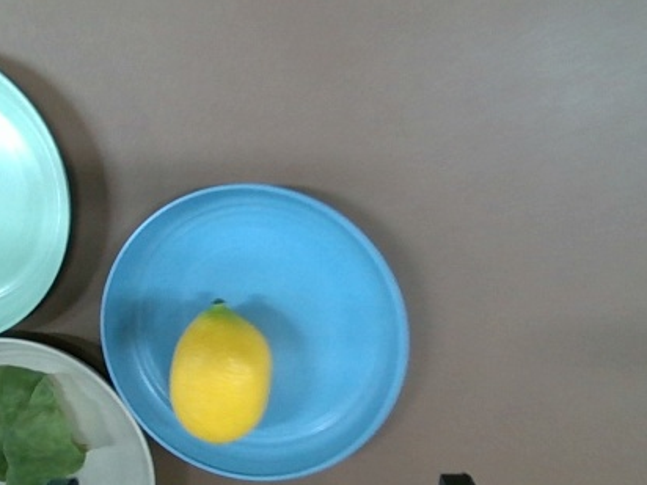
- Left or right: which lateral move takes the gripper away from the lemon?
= right
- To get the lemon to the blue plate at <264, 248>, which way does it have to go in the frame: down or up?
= up
